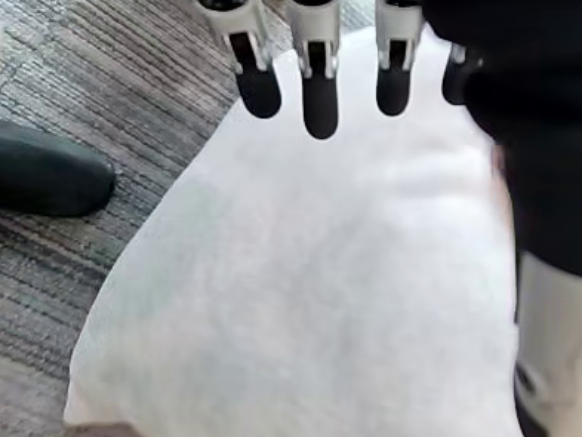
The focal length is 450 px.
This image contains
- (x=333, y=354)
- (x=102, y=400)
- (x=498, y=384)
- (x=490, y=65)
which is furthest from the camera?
(x=102, y=400)

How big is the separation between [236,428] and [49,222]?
0.317 metres

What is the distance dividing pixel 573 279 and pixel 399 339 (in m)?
0.113

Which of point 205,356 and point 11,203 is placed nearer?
point 205,356

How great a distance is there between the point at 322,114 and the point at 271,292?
0.315ft

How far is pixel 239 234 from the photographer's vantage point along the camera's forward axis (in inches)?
10.42

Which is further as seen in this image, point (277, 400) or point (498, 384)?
point (277, 400)

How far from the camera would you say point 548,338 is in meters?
0.071

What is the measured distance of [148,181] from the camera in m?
0.470

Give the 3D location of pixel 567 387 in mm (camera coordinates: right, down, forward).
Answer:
(47, 29, 72)

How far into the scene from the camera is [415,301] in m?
0.173

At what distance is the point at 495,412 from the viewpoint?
0.451 ft

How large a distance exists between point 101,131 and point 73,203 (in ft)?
0.245

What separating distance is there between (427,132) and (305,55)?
3.79 inches

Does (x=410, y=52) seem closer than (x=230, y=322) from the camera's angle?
Yes

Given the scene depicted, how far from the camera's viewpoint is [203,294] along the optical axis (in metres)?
0.257

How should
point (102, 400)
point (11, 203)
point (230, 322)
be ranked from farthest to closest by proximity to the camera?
point (11, 203) > point (102, 400) > point (230, 322)

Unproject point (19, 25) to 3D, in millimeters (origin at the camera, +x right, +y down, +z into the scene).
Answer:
(-242, -176, 450)

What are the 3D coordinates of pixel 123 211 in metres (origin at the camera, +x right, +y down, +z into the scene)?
(-0.156, -0.008, 0.461)

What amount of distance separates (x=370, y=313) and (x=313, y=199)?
0.265 ft

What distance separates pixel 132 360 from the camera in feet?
0.913

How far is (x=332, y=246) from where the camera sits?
21.7 cm

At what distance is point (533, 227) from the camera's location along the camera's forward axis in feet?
0.209
